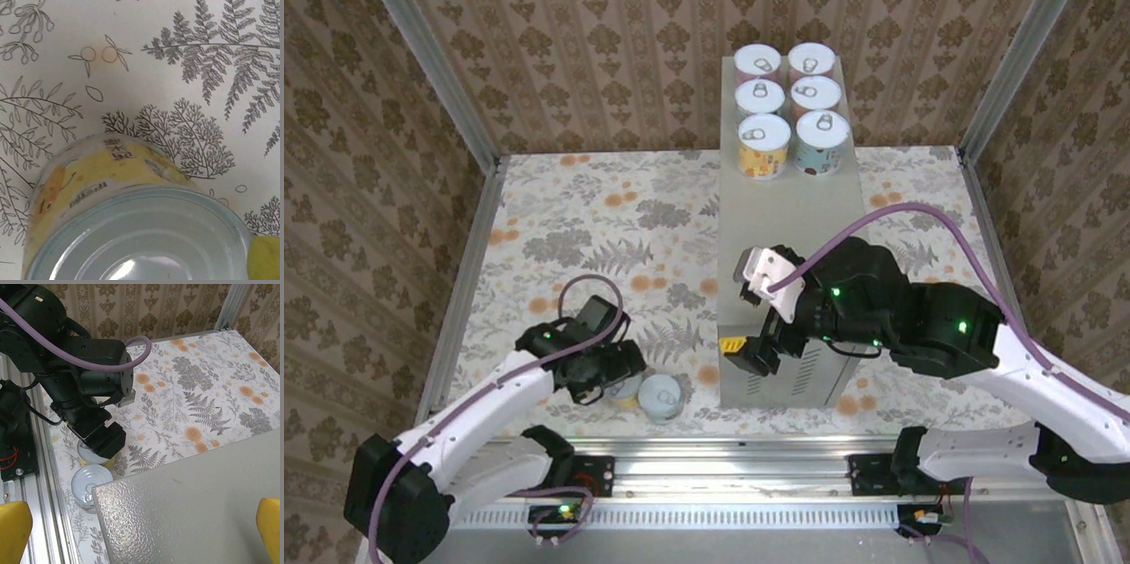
<question>Tell me the sideways distance I'd have to cover to line up with the upright yellow-label tin at [120, 212]. I need it in cm.</question>
<answer>right by 0.2 centimeters</answer>
<question>Find the gripper-frame vertical offset from the pointing axis to the upright yellow-label tin at [120, 212]. I need it in cm.</question>
<answer>up by 1.6 centimeters</answer>
